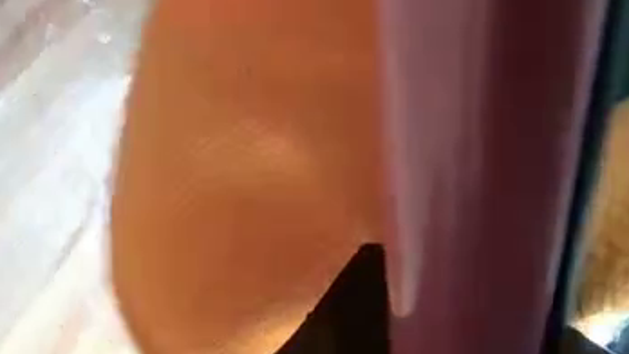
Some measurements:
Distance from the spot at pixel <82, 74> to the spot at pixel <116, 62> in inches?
1.3 in.

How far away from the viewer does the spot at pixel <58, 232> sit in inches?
12.0 in.

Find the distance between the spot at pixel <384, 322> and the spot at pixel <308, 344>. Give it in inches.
0.4 in.

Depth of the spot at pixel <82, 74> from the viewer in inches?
12.5 in.

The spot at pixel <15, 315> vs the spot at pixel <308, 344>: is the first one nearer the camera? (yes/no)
No.

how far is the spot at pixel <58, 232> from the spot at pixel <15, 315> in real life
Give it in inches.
1.8 in.

